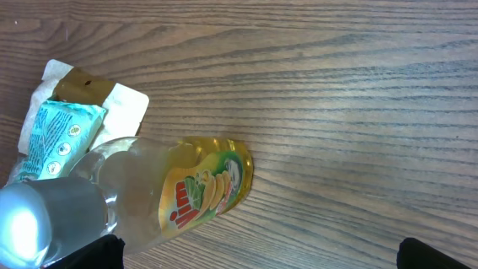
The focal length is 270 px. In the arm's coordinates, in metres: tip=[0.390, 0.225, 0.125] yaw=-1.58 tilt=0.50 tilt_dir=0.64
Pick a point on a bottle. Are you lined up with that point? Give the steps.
Bottle: at (147, 188)
Where the gripper would land: (319, 187)
Offset right in the image ≈ -0.064 m
Offset up in the image ≈ 0.015 m
Image right, in the arm's axes = (cos(yaw), sin(yaw)) = (cos(-1.58), sin(-1.58)) = (-0.009, -1.000)
Image up, in the arm's axes = (-sin(yaw), cos(yaw)) = (1.000, -0.009)
Move = offset right * image right + offset up * image up = -0.064 * (-0.009, -1.000) + 0.015 * (1.000, -0.009) = (0.016, 0.064) m
Goal = tip + move = (0.390, 0.225) + (0.016, 0.064) = (0.406, 0.289) m
Length of the move = sqrt(0.016^2 + 0.064^2) = 0.066 m
Lined up (within 0.02 m)? 0.066 >= 0.02, so no
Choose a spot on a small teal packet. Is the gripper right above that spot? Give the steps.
Small teal packet: at (68, 122)
Where the gripper would land: (319, 187)
Offset right in the image ≈ -0.235 m
Offset up in the image ≈ 0.055 m
Image right, in the arm's axes = (cos(yaw), sin(yaw)) = (cos(-1.58), sin(-1.58)) = (-0.009, -1.000)
Image up, in the arm's axes = (-sin(yaw), cos(yaw)) = (1.000, -0.009)
Move = offset right * image right + offset up * image up = -0.235 * (-0.009, -1.000) + 0.055 * (1.000, -0.009) = (0.057, 0.235) m
Goal = tip + move = (0.390, 0.225) + (0.057, 0.235) = (0.447, 0.460) m
Length of the move = sqrt(0.057^2 + 0.235^2) = 0.242 m
Lined up (within 0.02 m)? 0.242 >= 0.02, so no
